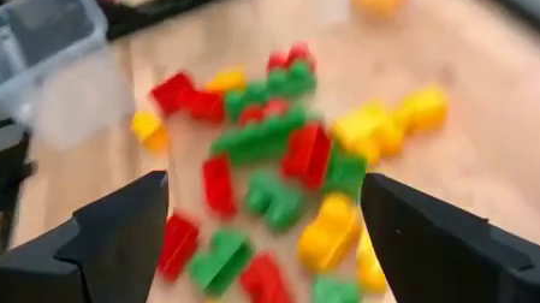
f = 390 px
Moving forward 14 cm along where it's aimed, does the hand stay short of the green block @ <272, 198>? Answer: yes
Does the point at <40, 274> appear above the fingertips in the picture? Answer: no
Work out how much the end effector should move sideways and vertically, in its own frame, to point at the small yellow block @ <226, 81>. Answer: 2.0 cm left, then 8.7 cm down
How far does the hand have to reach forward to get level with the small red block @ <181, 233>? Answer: 23.7 cm
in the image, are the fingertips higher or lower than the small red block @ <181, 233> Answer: higher
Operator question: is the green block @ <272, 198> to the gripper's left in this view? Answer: no
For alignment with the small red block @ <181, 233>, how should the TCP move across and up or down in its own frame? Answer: 6.4 cm left, then 19.8 cm down
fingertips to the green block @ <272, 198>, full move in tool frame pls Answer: 3.0 cm right, then 16.6 cm down, then 25.3 cm forward
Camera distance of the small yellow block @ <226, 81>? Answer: 54.1 cm
